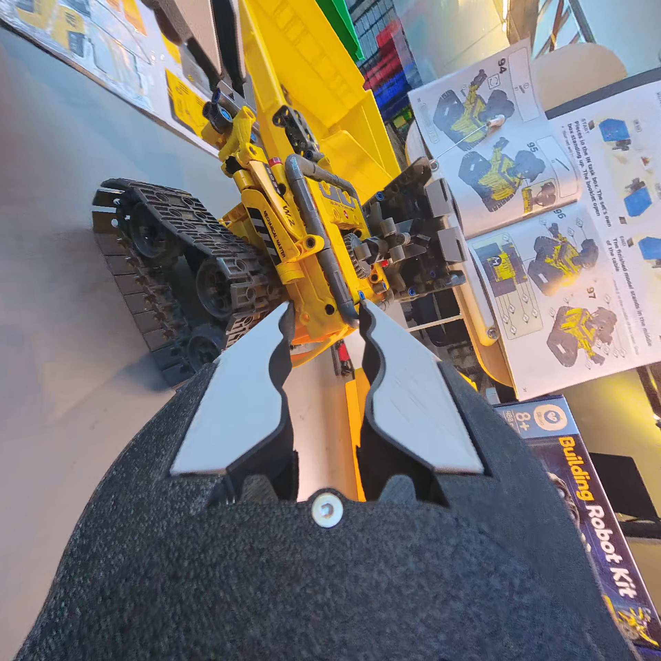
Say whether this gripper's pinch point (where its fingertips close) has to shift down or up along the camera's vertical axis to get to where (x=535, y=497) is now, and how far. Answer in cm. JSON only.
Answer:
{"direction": "down", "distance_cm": 4.9}

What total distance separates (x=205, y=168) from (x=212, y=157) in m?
0.02

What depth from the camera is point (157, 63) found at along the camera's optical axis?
0.24m

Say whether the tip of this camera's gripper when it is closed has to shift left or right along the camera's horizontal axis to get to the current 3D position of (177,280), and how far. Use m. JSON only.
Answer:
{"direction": "left", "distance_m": 0.091}

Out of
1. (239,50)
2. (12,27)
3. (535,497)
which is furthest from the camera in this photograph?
(12,27)

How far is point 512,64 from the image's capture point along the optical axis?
29.4 cm

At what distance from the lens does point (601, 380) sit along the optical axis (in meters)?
3.35

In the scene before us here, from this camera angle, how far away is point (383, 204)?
0.20 m

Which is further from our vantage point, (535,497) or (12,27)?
(12,27)

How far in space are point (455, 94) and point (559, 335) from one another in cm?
28.6

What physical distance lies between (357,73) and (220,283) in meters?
0.54

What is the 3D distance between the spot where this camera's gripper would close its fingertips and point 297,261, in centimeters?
2.9

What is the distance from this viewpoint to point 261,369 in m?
0.09

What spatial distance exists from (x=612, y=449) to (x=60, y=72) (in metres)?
4.92

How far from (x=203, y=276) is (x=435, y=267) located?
0.14 meters

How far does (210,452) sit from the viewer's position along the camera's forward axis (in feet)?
0.21

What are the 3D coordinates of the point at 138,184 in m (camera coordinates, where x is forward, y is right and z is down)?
(0.146, -0.101, -0.077)

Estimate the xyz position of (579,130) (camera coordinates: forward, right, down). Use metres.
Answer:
(0.296, 0.266, -0.213)

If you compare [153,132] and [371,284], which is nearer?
[371,284]

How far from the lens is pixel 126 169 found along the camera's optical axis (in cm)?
18.8

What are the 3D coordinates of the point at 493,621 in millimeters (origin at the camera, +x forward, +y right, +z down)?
(40, 23, 41)

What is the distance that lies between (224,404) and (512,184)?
0.35m

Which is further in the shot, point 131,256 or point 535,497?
point 131,256

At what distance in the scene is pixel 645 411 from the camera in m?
3.23

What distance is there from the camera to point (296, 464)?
0.754 ft

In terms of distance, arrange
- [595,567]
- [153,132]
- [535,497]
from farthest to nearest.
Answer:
1. [595,567]
2. [153,132]
3. [535,497]

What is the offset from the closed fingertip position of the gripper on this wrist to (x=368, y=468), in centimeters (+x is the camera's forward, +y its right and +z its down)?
(11.5, 3.6, 14.8)
